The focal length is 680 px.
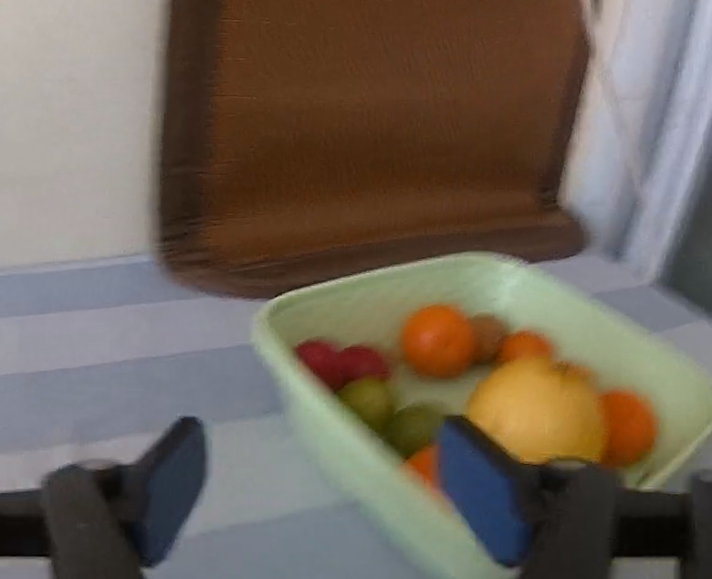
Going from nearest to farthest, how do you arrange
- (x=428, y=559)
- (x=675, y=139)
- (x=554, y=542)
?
(x=554, y=542) < (x=428, y=559) < (x=675, y=139)

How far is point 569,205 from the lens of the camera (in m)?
0.67

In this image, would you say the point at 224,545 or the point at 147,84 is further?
the point at 147,84

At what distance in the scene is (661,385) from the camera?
312mm

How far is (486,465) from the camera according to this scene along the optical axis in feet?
0.36

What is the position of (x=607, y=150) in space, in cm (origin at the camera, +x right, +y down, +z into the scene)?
(25.2, -13.7, 63.9)

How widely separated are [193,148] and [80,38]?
10.5 centimetres

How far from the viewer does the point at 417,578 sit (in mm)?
245

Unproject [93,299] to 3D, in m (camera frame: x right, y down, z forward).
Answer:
(-0.160, 0.006, 0.396)

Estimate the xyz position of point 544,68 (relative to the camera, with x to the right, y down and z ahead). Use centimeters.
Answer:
(16.3, -18.8, 55.0)

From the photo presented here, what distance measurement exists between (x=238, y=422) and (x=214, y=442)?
18 mm

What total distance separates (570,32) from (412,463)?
435mm

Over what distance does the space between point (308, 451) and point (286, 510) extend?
0.04 m

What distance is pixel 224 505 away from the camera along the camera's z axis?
26.5 cm

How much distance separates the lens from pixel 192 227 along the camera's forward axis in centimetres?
46.3

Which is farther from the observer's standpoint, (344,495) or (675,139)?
(675,139)

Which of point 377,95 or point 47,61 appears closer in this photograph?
point 47,61

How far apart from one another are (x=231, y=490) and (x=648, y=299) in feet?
1.21

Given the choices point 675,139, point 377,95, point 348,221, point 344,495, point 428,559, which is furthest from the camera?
point 675,139

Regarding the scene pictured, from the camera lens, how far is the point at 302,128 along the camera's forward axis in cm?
46.3

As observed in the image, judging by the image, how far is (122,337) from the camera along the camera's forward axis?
1.189 ft

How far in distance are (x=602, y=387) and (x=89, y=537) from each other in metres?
0.31

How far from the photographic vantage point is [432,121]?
516mm
